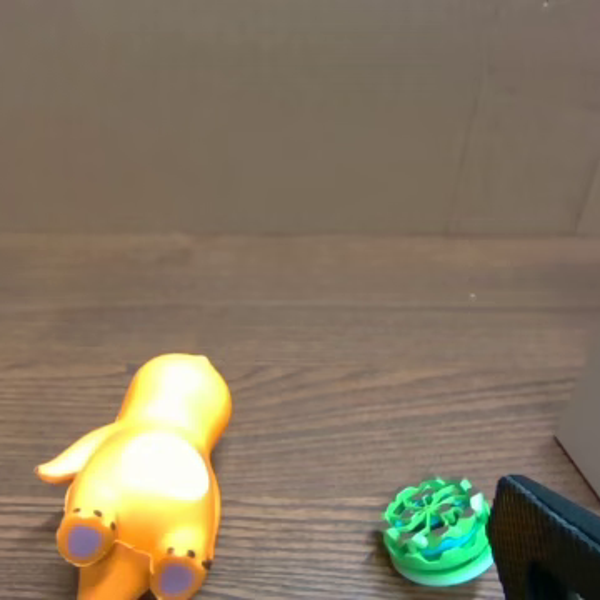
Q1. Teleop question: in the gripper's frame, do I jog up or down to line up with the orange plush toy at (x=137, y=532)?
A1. down

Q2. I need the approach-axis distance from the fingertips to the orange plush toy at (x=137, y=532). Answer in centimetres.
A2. 7.8cm

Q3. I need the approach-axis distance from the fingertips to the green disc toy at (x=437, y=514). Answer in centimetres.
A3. 10.9cm

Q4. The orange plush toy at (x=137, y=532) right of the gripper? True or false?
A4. false

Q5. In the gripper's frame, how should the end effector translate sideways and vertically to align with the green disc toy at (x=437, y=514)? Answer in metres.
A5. right by 0.095m and down by 0.124m

